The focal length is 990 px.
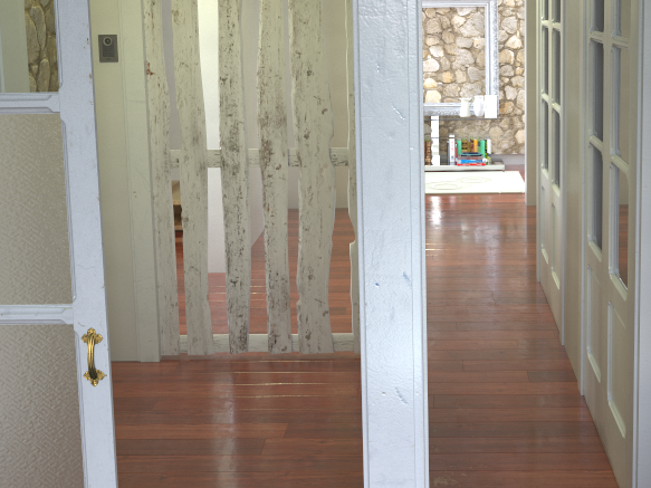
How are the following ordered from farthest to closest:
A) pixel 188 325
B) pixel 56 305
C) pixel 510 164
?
1. pixel 510 164
2. pixel 188 325
3. pixel 56 305

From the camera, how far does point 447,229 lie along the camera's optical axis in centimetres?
762

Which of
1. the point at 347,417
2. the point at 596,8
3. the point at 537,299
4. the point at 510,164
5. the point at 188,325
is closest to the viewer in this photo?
the point at 596,8

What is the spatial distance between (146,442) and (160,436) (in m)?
0.07

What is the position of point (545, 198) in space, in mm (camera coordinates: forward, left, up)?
(5852, -1316, 269)

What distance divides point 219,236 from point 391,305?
4710 millimetres

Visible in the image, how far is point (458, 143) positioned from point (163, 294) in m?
5.59

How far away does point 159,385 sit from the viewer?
483cm

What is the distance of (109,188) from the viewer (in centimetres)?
496

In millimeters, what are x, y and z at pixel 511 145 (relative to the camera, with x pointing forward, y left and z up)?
(10249, -1958, 1024)

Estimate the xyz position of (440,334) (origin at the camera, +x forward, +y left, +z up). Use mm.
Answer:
(5334, -615, -480)

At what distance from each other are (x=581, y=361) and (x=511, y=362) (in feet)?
1.70

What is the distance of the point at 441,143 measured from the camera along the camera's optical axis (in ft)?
33.8

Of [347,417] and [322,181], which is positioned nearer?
[347,417]

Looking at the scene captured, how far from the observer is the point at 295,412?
4.46m

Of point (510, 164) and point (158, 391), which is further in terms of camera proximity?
point (510, 164)

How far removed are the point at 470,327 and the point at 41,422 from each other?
3541mm

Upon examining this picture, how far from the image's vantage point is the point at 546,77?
19.0 feet

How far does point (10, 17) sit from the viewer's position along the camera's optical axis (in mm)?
1948

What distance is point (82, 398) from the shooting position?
2121 millimetres

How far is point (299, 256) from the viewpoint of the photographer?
16.4ft

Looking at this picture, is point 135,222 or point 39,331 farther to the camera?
point 135,222

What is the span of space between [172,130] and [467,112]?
3.11m
